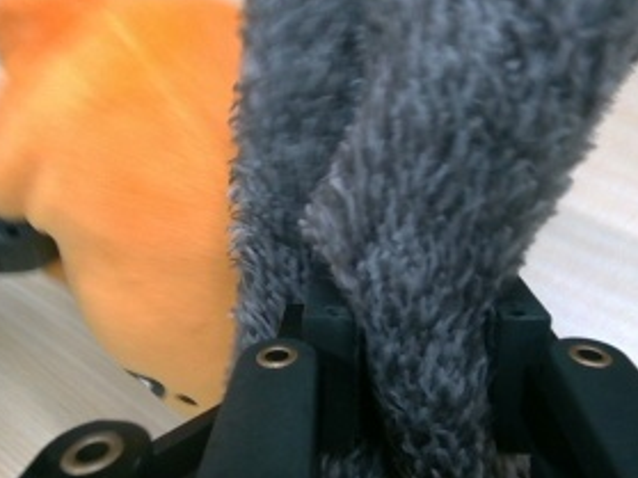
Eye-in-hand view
What's the depth of the surface at x=609, y=213 in this frame? Answer: 22.1 cm
Which object, the surface at x=600, y=74 or the surface at x=536, y=255, has more distance to the camera? Answer: The surface at x=536, y=255
Camera distance of the surface at x=362, y=211? Answer: 7.5 cm
In this picture, how far from the camera is the surface at x=561, y=259? Answer: 21.3 cm
Estimate the distance between the camera and the surface at x=483, y=298. Answer: 7.3 cm
How far is the surface at x=465, y=426 from me, looking through this camera? Answer: 7.4 cm
How far is the surface at x=362, y=211 from the surface at x=483, y=298? Answer: 2.2 cm
Checking: how far is the surface at x=465, y=426 from the surface at x=609, y=213? Answer: 19.0 cm
